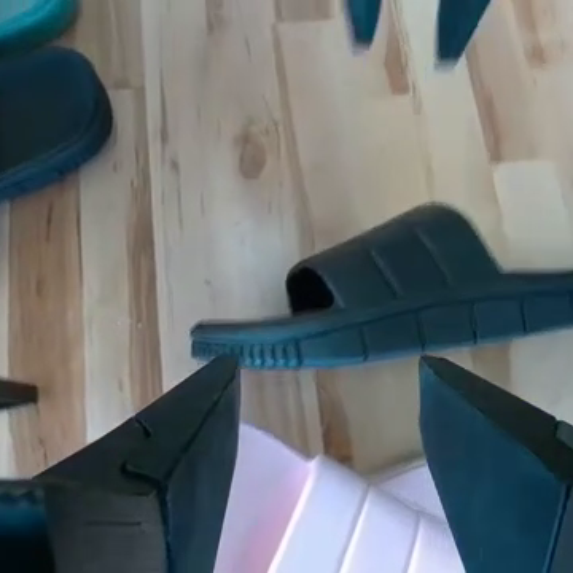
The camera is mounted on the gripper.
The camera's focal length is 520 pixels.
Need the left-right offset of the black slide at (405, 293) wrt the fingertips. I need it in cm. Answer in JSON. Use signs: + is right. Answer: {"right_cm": 3.6}
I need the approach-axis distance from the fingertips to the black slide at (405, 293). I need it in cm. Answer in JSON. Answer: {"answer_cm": 10.2}
